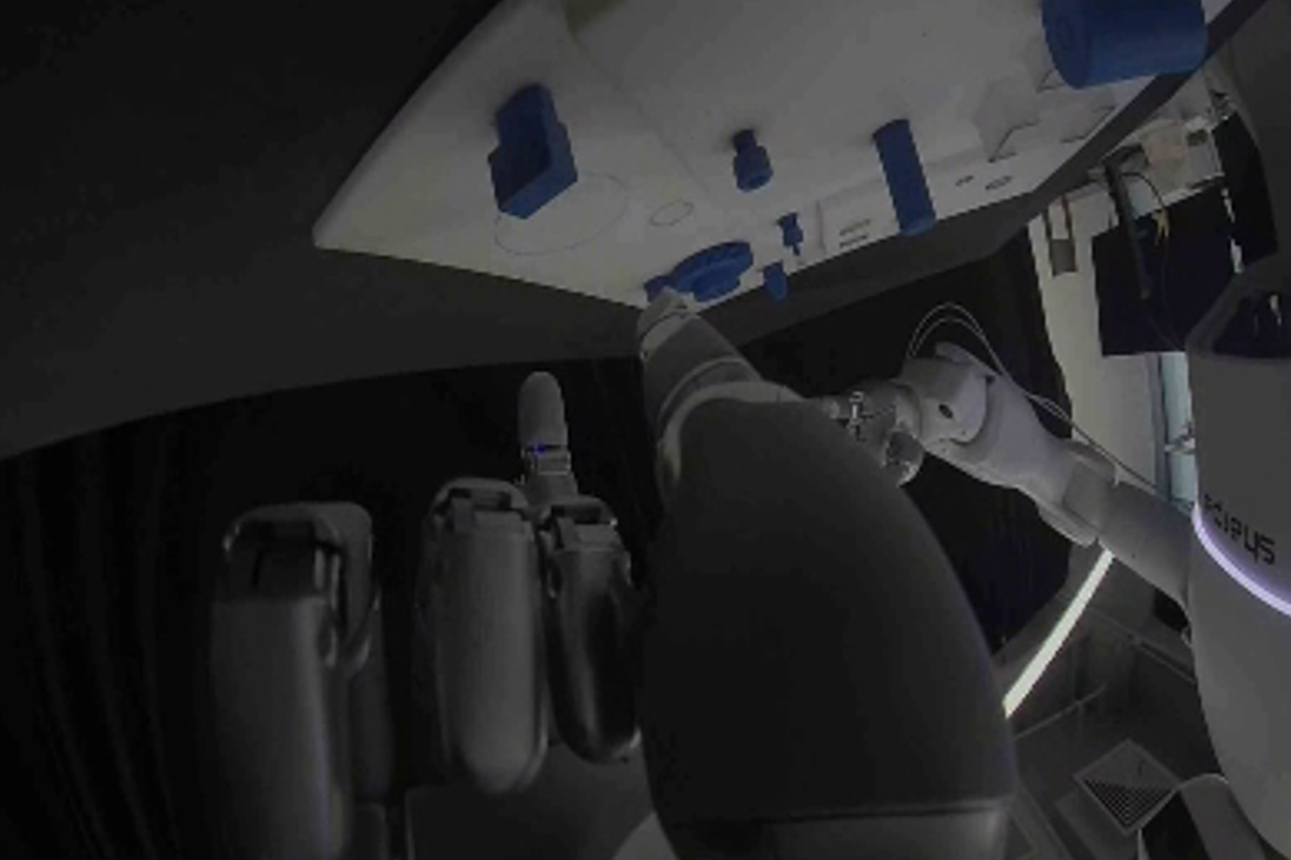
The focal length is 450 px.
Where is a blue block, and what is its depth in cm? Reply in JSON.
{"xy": [529, 167], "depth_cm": 11.4}
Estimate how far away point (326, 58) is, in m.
0.081
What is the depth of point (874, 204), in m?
0.275
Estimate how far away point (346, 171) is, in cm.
12.2
